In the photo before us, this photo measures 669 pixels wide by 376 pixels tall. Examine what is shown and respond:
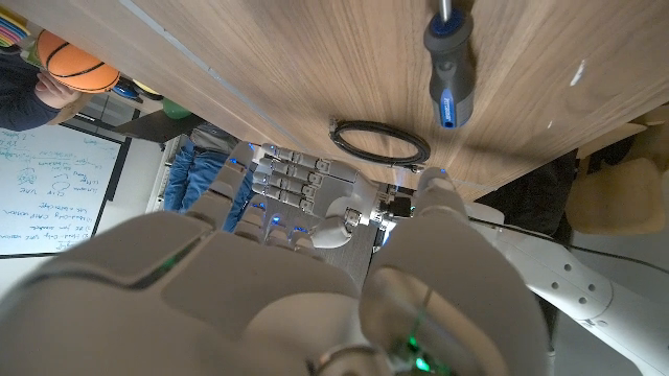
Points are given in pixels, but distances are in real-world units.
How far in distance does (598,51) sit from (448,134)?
167mm

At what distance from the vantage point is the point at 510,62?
0.175 m

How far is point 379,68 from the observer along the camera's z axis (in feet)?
0.733

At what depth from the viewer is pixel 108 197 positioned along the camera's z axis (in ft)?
5.094

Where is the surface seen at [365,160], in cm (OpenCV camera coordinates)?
(7.5, -6.5, 49.0)

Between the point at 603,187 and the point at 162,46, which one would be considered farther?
the point at 603,187

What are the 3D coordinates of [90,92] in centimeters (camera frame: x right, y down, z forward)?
(-49.4, -19.3, 47.8)

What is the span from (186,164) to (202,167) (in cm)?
15.7

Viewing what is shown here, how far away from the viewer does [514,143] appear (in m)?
0.291

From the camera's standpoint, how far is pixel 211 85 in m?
0.381

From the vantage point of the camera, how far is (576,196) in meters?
1.099

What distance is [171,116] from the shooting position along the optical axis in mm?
695

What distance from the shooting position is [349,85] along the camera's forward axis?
266 mm

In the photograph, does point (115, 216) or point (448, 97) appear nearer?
point (448, 97)

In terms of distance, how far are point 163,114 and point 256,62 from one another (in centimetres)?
70.4

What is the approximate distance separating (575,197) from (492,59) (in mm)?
1402

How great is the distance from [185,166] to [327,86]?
1479mm

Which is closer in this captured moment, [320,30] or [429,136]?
[320,30]

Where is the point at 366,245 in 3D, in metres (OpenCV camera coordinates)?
(0.248, 0.329, 1.575)

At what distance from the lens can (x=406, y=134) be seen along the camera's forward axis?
34.0 centimetres

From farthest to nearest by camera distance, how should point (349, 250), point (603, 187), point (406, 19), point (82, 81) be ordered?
point (349, 250) → point (603, 187) → point (82, 81) → point (406, 19)

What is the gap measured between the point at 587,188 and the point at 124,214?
279.9 cm

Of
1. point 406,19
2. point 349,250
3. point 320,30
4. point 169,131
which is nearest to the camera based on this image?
point 406,19
